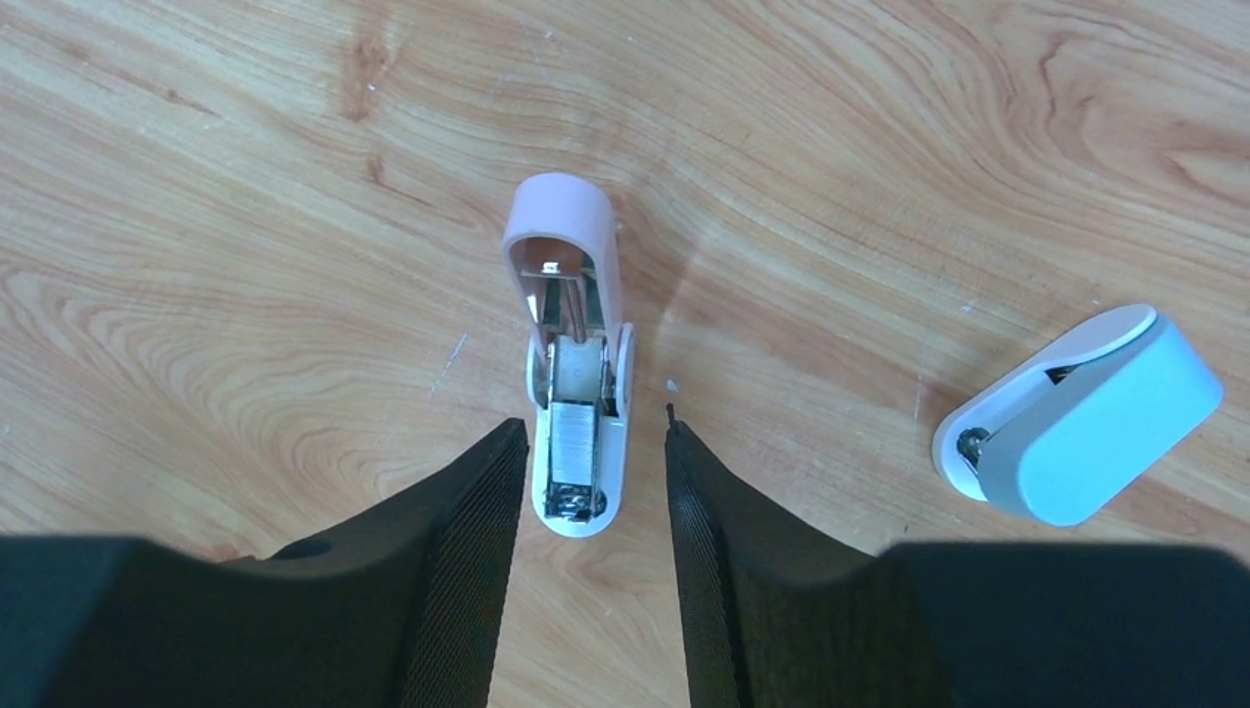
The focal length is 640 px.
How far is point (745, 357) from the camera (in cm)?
19.2
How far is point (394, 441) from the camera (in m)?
0.206
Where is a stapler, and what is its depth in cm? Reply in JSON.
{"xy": [1060, 434], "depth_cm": 14.5}
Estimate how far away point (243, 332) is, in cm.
21.0
